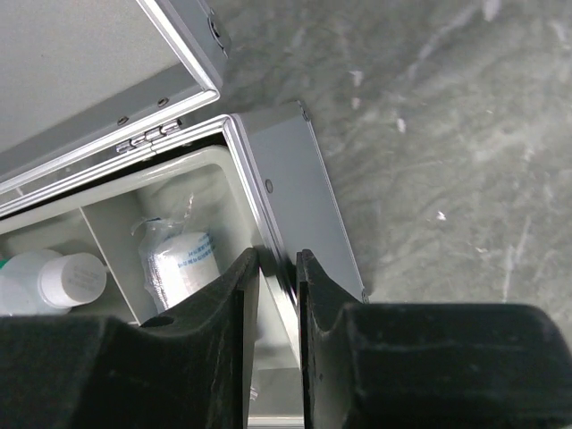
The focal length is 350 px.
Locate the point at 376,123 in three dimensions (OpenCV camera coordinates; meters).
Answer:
(0.054, -0.057, 0.225)

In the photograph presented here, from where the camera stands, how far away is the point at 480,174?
219 mm

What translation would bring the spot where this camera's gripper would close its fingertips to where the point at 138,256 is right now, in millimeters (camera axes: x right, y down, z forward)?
(-78, 7, 33)

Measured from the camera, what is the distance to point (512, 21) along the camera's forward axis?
0.615 feet

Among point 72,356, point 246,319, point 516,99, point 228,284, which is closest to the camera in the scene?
point 72,356

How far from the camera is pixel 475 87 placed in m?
0.20

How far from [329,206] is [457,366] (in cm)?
19.6

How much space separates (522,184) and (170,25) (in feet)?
0.70

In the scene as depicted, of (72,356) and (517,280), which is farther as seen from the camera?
(517,280)

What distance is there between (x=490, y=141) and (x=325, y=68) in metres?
0.11

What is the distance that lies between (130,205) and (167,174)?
0.182ft

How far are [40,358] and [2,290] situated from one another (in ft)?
0.67

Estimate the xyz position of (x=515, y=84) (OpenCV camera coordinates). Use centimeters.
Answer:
(12.6, -7.2, 19.7)

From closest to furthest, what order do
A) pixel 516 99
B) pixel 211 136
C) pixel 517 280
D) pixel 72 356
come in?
pixel 72 356, pixel 211 136, pixel 516 99, pixel 517 280

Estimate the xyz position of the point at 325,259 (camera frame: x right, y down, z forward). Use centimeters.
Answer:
(1.8, 2.6, 19.3)

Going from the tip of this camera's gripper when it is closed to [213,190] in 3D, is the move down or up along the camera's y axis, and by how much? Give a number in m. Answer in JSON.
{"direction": "up", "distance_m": 0.027}

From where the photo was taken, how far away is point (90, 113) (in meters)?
0.15

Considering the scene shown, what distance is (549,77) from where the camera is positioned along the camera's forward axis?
0.19 metres

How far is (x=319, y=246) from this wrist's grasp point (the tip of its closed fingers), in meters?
0.04

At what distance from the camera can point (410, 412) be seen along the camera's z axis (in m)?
0.03

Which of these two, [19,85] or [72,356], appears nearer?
[72,356]

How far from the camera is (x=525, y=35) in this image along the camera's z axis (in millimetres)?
188

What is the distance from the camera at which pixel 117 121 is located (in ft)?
0.44

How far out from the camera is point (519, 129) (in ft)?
0.67

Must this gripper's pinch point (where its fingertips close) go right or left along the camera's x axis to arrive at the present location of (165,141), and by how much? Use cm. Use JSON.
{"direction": "left", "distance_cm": 4.4}

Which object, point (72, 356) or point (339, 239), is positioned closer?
point (72, 356)

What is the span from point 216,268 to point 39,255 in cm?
10.4
